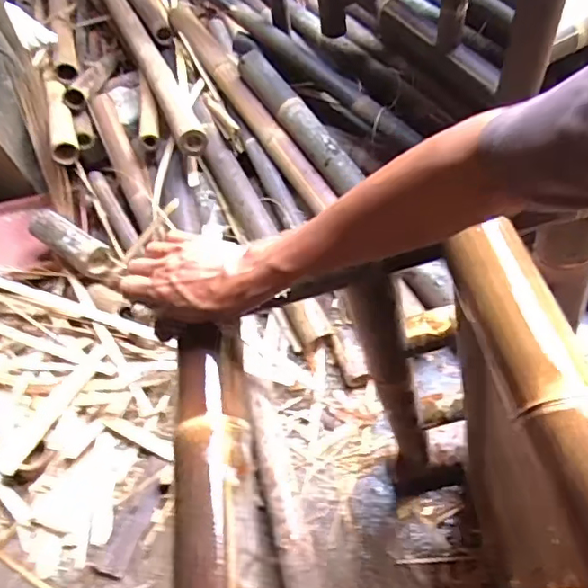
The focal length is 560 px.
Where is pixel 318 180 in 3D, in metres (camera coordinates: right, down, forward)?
(0.067, -0.304, 1.449)

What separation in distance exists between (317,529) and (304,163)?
87.8 cm

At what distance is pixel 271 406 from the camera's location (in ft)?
4.026

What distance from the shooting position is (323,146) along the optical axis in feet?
4.746

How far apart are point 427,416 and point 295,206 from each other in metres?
0.703

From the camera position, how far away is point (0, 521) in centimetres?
123.1

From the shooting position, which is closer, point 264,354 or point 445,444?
point 445,444

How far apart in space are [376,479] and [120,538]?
1.749 feet

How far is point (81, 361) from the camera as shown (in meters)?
1.383

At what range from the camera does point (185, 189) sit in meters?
1.489

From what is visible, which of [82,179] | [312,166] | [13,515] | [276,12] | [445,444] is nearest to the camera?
[445,444]

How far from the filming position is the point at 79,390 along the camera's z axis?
1316 millimetres

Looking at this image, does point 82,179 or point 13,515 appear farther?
point 82,179

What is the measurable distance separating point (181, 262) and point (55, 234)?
110.7 cm

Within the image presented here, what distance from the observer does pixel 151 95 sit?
5.377ft

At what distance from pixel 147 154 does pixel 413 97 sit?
2.497ft

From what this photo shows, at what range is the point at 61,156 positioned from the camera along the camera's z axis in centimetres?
148.4

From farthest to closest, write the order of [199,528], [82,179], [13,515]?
1. [82,179]
2. [13,515]
3. [199,528]

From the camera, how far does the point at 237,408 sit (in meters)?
1.173

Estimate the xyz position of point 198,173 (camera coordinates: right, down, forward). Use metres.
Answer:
(-0.259, -0.334, 1.503)

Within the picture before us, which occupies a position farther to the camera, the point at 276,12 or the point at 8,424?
the point at 276,12

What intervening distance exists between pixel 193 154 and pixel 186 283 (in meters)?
1.019

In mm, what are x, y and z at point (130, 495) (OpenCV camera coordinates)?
(-339, 417, 1215)
